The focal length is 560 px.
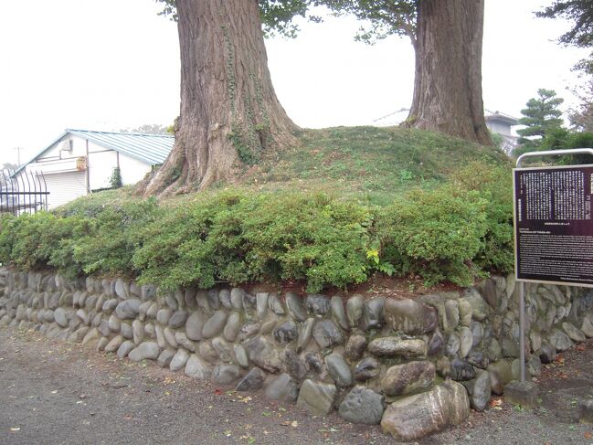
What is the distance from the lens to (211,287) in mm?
5387

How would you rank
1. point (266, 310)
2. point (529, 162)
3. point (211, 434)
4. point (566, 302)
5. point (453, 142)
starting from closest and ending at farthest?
point (211, 434), point (266, 310), point (566, 302), point (453, 142), point (529, 162)

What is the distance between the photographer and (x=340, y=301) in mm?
4484

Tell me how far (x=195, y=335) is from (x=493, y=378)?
2.74 meters

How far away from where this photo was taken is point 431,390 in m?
4.12

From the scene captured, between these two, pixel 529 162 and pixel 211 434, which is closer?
pixel 211 434

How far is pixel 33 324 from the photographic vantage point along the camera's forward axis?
308 inches

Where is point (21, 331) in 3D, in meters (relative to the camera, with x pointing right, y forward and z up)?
(-3.83, 7.84, -1.52)

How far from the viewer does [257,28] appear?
9876mm

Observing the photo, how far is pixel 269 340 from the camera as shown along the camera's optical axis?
4.85 metres

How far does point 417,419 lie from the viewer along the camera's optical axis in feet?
13.1

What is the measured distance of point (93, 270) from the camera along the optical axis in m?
6.75

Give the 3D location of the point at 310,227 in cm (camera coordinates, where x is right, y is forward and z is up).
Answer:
(12, 483, -4)

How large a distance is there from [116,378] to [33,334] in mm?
2665

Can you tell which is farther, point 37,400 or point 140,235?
point 140,235

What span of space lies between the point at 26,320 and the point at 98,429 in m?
4.34

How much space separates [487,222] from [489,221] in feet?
0.27

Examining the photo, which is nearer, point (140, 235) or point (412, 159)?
point (140, 235)

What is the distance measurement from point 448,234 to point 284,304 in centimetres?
148

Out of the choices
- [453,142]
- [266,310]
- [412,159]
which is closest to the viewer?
[266,310]

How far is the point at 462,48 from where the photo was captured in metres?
12.1

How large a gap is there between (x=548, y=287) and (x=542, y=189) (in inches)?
73.2

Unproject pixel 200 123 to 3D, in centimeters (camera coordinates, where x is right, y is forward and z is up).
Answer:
(-164, 960, 169)
